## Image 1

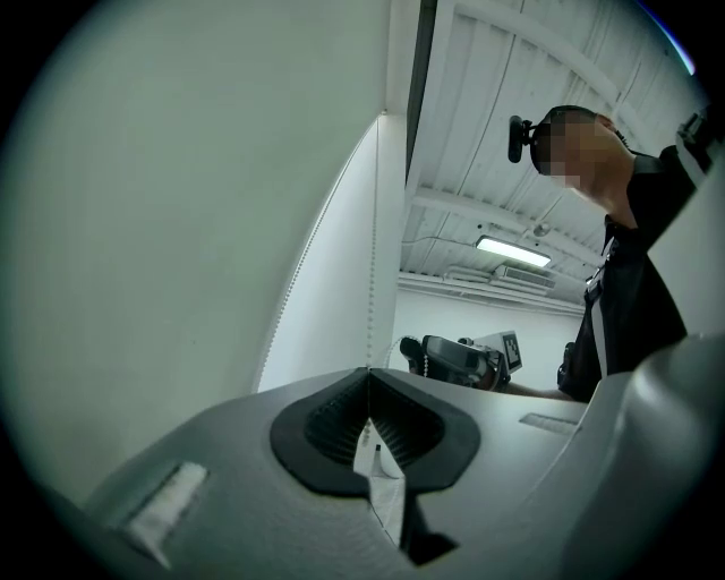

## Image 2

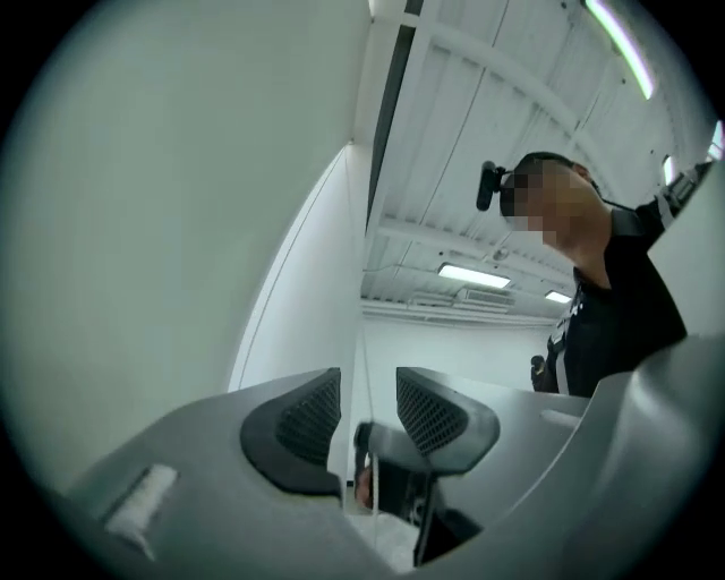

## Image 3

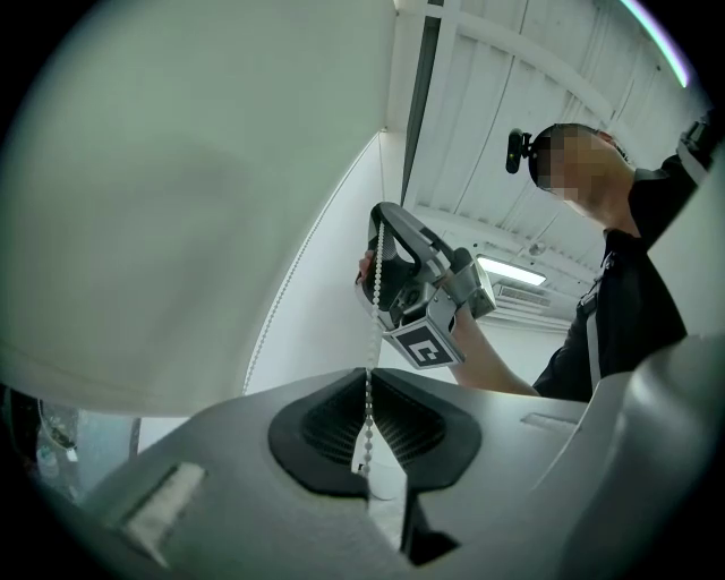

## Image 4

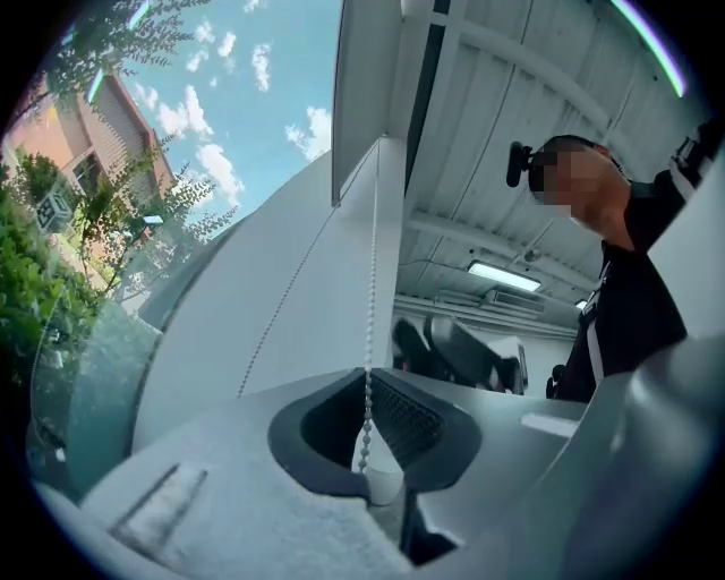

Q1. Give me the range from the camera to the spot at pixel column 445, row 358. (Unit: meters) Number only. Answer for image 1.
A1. 0.18

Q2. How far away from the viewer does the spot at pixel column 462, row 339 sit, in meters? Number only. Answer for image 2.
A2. 2.90

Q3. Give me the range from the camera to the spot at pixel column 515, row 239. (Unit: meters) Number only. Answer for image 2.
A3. 1.72

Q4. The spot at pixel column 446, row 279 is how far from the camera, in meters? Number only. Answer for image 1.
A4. 2.49

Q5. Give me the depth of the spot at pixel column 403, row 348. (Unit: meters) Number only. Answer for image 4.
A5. 0.15

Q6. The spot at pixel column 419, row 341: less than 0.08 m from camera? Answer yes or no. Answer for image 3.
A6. no

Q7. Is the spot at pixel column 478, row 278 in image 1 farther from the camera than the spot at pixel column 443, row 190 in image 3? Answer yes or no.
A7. yes

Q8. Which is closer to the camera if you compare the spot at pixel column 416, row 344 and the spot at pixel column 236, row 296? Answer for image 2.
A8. spot at pixel column 236, row 296

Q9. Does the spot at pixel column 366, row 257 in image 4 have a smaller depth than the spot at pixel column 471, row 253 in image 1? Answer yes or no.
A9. yes

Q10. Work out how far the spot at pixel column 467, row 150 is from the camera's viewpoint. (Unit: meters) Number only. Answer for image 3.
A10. 1.07

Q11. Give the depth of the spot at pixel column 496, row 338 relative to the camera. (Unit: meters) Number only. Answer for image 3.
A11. 2.57

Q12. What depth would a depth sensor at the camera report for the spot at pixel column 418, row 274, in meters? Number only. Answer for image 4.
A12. 2.48

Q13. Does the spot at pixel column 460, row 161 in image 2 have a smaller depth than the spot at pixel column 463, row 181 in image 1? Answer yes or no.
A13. yes

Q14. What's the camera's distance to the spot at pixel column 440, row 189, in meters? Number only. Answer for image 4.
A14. 1.43

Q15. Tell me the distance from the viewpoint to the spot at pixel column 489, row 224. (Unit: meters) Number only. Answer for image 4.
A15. 1.56

